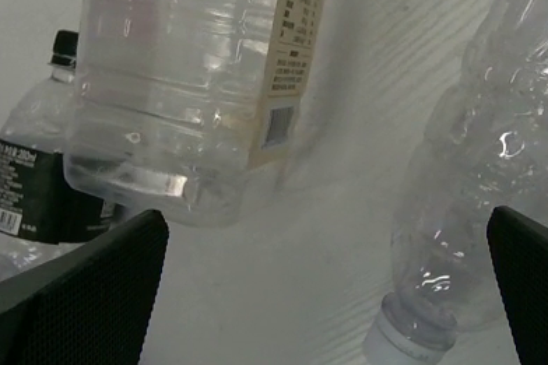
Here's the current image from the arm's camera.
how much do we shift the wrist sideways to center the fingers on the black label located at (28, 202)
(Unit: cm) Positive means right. -14.0
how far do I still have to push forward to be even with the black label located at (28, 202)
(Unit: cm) 5.9
